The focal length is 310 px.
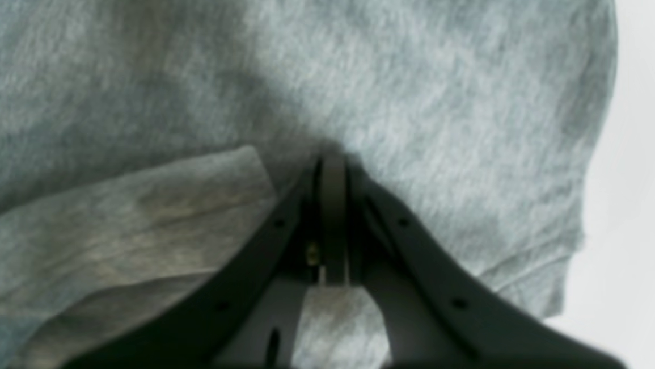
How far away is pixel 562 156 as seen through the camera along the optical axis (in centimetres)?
11.6

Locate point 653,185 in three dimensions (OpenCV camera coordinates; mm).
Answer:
(130, 0, 117)

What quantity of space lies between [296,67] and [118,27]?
0.06 meters

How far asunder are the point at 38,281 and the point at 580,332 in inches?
8.01

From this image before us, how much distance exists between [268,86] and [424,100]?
0.185 ft

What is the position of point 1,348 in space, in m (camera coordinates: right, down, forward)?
(-0.117, 0.059, 0.113)

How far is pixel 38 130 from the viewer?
0.361ft

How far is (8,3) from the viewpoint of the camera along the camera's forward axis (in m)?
0.11

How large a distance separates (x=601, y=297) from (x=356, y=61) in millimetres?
133

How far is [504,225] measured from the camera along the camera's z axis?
4.53 inches

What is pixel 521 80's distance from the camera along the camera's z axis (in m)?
0.11

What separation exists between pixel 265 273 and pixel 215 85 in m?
0.07

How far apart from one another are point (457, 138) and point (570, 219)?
56mm

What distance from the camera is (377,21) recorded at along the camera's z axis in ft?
0.36

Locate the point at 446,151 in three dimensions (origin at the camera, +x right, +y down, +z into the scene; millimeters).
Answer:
(44, -12, 114)

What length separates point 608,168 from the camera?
0.382 ft

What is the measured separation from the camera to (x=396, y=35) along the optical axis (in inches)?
4.39

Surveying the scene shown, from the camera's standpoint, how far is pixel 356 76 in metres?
0.11
